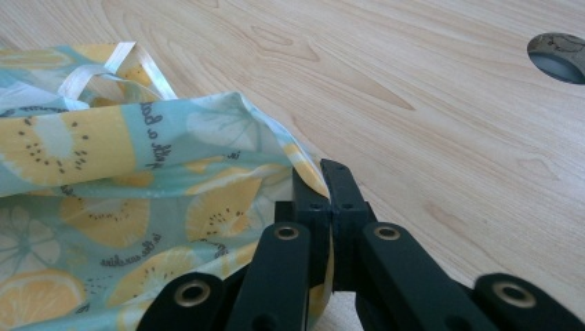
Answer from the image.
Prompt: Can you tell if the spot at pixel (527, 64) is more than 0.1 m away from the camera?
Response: yep

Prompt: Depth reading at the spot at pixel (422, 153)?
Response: 0.169 m

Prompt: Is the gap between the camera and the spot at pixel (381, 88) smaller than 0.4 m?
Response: yep

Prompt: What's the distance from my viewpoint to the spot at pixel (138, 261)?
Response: 0.139 m

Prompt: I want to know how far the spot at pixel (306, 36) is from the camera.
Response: 0.217 m

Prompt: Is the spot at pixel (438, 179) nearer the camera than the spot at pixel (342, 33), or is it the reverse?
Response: the spot at pixel (438, 179)

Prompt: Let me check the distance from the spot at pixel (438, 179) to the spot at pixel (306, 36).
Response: 0.134 m

